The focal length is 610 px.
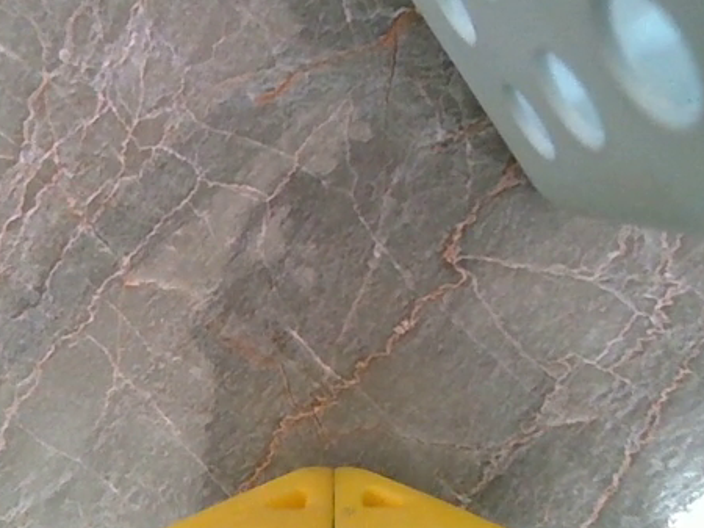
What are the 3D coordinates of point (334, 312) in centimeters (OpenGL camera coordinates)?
(-0.3, -0.7, -9.2)

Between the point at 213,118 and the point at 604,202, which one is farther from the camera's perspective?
the point at 213,118

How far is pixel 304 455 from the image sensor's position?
0.309 feet

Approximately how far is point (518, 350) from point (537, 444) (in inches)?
0.58

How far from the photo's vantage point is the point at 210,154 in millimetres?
91

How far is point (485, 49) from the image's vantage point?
6.4 cm

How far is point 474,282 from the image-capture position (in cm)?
9.1

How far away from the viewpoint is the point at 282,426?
0.09 m

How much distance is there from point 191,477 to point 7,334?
1.45 inches

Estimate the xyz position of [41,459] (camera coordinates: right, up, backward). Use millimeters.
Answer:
(-50, -31, -96)

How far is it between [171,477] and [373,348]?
3.8 centimetres

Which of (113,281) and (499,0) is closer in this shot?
(499,0)

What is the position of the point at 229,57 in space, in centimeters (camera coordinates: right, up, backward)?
(-1.8, 3.0, -8.9)

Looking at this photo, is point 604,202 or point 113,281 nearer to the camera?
point 604,202

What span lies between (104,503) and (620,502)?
8.1 centimetres

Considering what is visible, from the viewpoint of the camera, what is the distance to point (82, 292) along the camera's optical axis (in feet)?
0.31

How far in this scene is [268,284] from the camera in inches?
3.63

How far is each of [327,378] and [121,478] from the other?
0.04 metres

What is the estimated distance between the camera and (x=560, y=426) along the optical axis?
0.09 metres

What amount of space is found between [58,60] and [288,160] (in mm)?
38

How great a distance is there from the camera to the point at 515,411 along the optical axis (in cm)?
9.2
